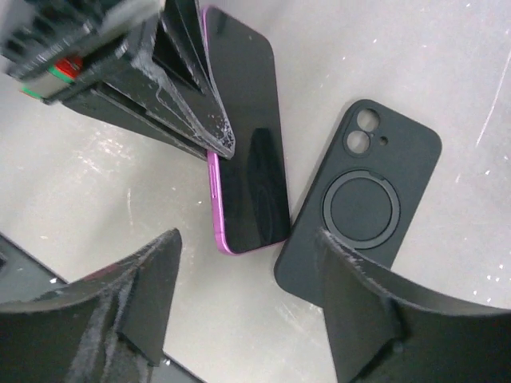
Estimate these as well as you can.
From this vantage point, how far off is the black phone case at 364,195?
22.1 cm
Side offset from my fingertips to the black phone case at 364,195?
Right by 8.1 cm
